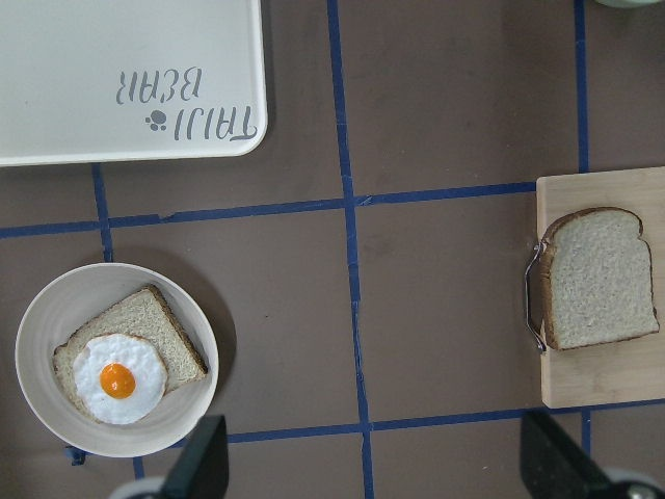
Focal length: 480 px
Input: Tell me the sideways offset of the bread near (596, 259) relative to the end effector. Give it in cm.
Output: 24.1 cm to the right, more or less.
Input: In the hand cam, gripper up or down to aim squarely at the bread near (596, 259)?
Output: Should be up.
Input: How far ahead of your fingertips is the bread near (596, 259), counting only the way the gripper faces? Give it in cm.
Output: The bread near (596, 259) is 30.7 cm ahead.
